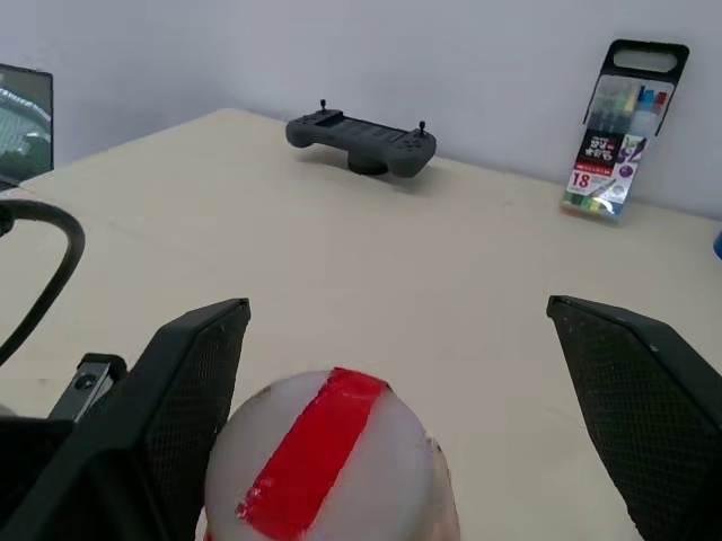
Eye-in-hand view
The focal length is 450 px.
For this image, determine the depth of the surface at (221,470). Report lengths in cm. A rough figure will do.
7 centimetres.
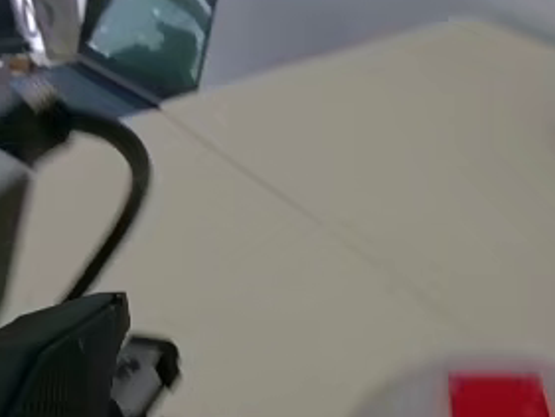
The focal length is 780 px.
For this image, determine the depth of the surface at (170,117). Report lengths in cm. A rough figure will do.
70 centimetres.
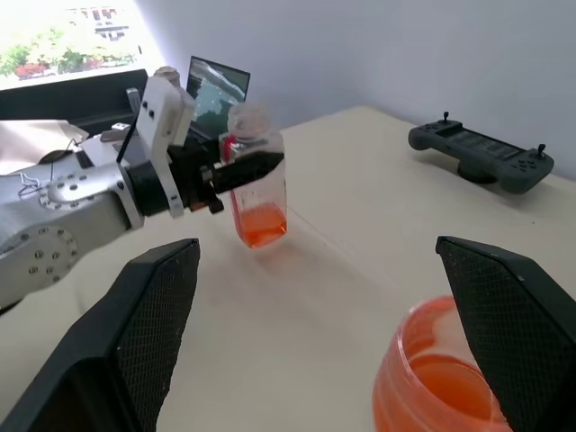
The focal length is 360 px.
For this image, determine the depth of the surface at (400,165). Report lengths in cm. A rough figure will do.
62 centimetres.
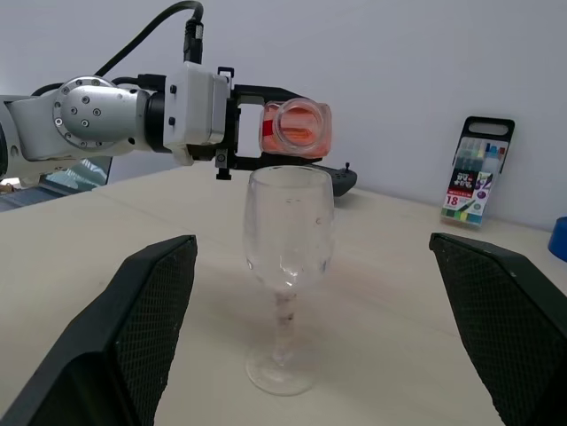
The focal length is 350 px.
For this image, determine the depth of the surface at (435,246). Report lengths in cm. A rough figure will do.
10 centimetres.
